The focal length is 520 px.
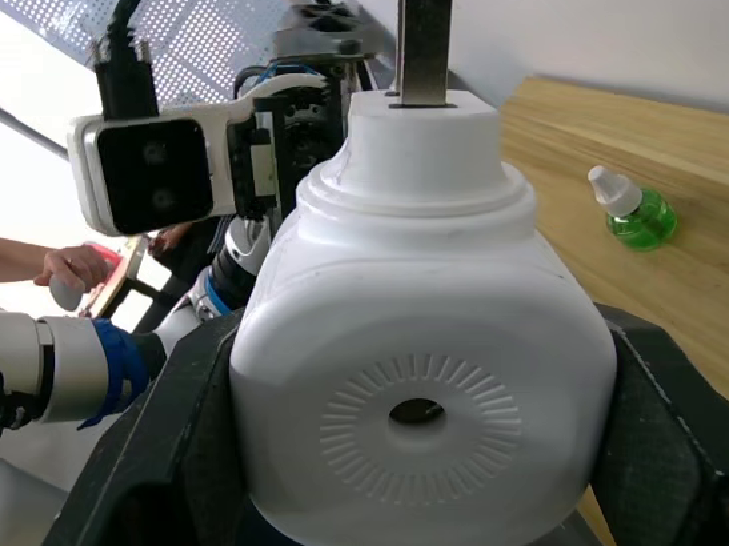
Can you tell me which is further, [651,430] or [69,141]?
[69,141]

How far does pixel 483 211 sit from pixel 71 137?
0.552ft

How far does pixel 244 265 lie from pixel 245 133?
0.484 feet

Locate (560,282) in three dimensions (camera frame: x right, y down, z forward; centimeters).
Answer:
(2.7, 0.1, 7.1)

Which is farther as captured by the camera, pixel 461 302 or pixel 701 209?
pixel 701 209

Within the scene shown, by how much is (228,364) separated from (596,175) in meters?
0.375

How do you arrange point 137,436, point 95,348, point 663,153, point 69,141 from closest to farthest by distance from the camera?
point 137,436
point 69,141
point 95,348
point 663,153

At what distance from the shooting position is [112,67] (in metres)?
0.175

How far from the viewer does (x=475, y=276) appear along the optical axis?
6.8cm

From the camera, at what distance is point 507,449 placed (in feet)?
0.257

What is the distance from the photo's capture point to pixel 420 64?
0.075 m

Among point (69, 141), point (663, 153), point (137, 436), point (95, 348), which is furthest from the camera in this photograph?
point (663, 153)

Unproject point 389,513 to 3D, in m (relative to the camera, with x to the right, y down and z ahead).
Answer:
(0.004, 0.039, 0.085)

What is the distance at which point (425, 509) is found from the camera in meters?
0.084

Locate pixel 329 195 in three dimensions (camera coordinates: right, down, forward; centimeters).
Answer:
(-0.5, -1.1, 7.6)

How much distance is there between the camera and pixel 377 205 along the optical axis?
2.79 inches

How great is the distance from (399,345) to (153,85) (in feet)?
0.527

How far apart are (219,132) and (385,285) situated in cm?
15.0

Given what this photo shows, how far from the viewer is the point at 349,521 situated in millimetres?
85

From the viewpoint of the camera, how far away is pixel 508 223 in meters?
0.073

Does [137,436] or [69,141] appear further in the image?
[69,141]

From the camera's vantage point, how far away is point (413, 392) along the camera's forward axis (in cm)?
7.5

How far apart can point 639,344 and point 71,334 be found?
0.341 metres
